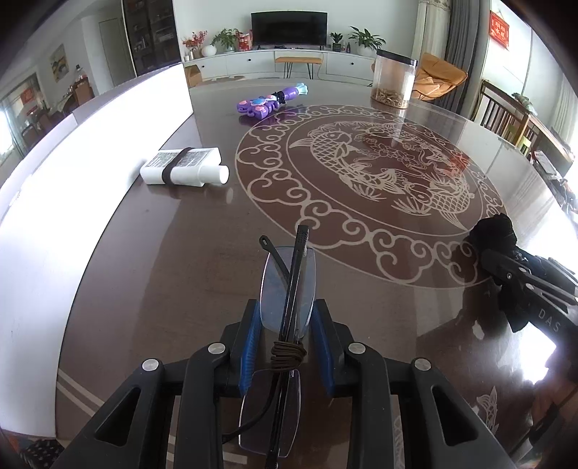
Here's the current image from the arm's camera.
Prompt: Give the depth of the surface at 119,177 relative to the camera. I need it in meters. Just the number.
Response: 0.183

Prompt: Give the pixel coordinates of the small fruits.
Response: not visible

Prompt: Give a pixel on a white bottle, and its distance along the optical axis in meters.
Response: 184,166, 0.185 meters

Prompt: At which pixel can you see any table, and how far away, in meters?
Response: 181,253, 0.156 meters

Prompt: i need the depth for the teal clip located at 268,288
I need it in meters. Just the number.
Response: can't see any teal clip

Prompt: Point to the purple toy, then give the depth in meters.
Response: 269,101, 0.277 meters

